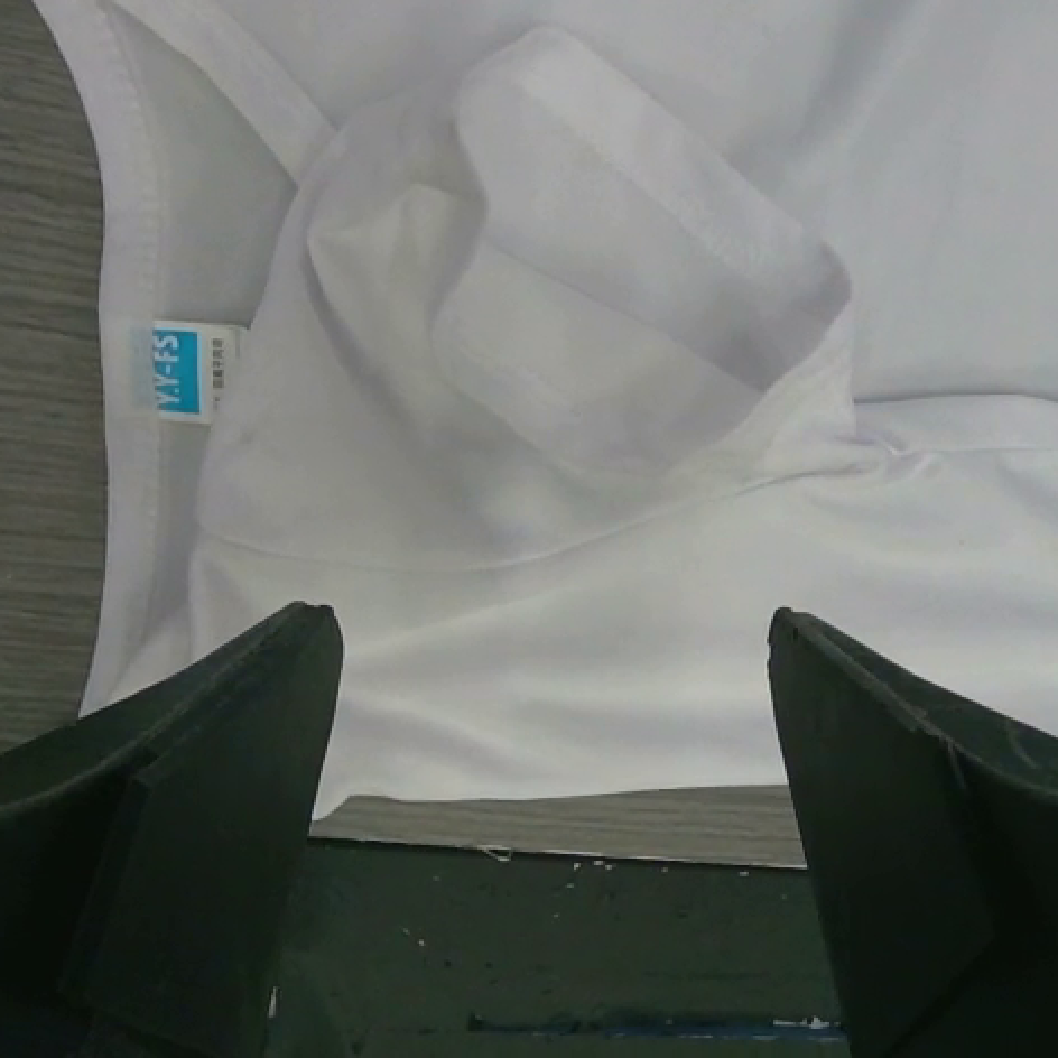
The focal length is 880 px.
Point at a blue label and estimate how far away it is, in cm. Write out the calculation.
Position in the image: (173, 346)
Opposite edges: (177, 330), (177, 413)
Span in pixels = 413 - 330 = 83 px
Real span ≈ 2.0 cm
Distance from the camera = focal length * real span / span in pixels = 880 * 2.0 / 83 = 21.2 cm
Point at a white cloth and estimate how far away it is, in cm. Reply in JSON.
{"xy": [675, 308], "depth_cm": 22.9}
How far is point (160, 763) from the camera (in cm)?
8.5
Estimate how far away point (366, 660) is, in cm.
23.9
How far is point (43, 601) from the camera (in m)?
0.221
